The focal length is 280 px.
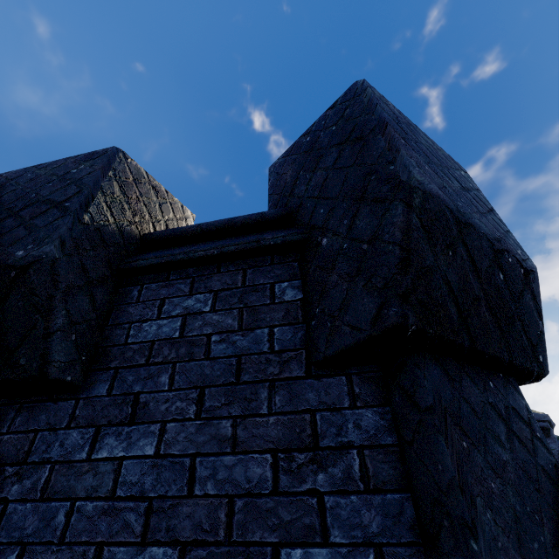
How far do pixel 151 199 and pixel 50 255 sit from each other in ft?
3.85

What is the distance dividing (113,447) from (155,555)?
1.64 feet

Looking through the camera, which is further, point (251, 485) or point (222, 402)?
point (222, 402)

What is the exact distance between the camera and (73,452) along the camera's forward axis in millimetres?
1410

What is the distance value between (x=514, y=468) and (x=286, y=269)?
1.39 m

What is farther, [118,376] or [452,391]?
[118,376]

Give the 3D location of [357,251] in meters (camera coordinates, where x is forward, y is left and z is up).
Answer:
(1.36, -0.38, 0.13)

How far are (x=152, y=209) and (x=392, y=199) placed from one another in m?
2.15

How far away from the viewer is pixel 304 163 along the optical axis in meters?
2.22

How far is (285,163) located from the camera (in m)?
2.59

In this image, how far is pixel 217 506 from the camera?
1158 millimetres

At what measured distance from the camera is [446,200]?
1.37m

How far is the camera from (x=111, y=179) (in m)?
2.09

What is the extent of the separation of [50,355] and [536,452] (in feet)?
7.94

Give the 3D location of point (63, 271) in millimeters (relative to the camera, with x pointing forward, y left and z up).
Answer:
(1593, 1232, 47)

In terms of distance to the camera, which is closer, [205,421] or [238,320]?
[205,421]

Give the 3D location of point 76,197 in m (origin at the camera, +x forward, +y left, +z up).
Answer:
(1.88, 1.37, 0.55)

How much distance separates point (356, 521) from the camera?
3.42 ft

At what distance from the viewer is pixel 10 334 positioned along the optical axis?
150cm

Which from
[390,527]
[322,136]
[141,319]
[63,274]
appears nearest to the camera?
[390,527]

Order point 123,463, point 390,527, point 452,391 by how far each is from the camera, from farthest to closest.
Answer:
point 123,463 > point 452,391 > point 390,527

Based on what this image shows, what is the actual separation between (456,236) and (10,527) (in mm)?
2472

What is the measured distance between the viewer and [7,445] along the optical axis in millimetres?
1503
